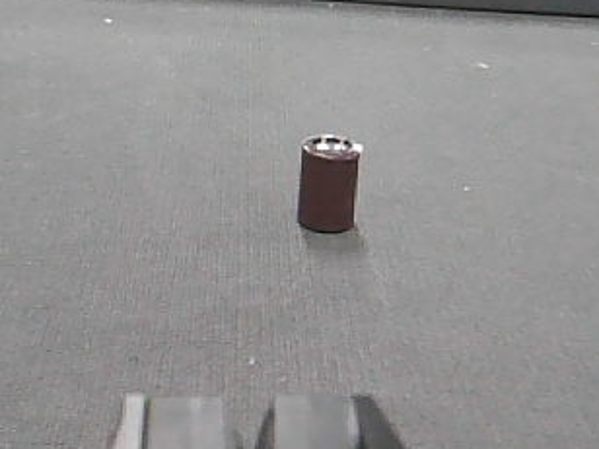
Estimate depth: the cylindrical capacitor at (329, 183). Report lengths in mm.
468 millimeters

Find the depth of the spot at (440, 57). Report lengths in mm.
750 millimeters

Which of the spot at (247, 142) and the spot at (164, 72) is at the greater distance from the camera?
The spot at (164, 72)

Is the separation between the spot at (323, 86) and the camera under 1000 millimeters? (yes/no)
Yes

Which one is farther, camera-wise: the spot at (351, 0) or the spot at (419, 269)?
The spot at (351, 0)

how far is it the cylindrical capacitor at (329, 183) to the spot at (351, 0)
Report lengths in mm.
469 millimeters

